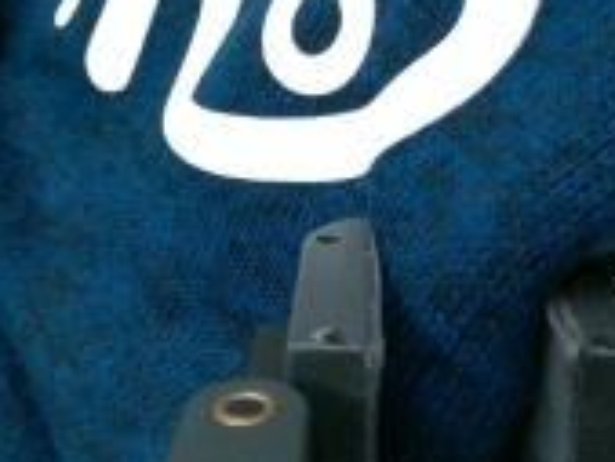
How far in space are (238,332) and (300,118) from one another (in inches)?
1.13

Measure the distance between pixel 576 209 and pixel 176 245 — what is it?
0.06 metres

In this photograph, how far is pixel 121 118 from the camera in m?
0.14

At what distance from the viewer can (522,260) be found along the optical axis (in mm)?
76

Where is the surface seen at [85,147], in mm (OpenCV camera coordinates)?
(-39, -15, 144)

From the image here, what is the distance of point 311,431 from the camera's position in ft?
0.21

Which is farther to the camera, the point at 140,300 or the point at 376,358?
the point at 140,300

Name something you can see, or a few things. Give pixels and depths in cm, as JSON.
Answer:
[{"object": "blue knit", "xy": [172, 223], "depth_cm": 12.0}]

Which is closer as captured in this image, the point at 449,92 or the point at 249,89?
the point at 449,92

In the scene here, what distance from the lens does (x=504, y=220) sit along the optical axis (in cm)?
7.6

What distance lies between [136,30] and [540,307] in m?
0.10

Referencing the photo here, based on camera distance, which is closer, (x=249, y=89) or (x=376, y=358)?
(x=376, y=358)

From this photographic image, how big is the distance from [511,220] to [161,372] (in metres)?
0.06

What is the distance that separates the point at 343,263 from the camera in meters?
0.08

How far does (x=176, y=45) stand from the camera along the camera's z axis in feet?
0.44

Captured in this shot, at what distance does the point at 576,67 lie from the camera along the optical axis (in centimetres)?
7.4

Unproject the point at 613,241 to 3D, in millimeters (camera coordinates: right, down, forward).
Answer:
(29, 1, 74)

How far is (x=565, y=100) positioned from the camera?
74 millimetres
